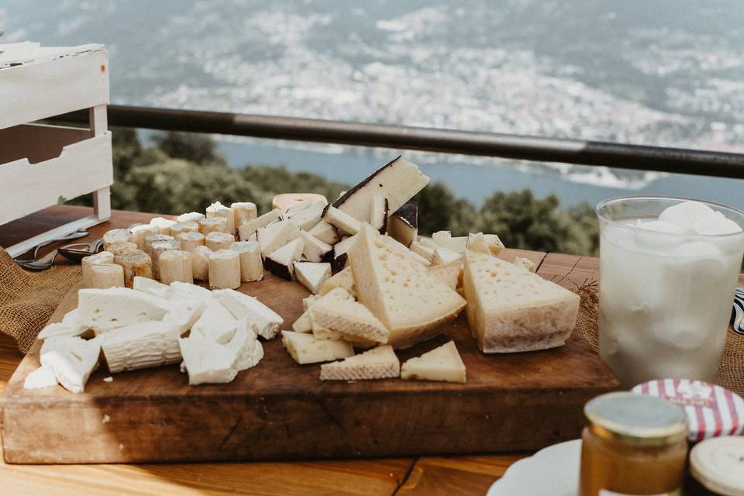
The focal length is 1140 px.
In real life, the jar lid at pixel (636, 419) is about 7.1 cm long.
End to end, the soft white cheese chunk at pixel (118, 308) spans about 8.6 cm.
The true width of the cheese wedge at pixel (515, 307) is 11.1 cm.
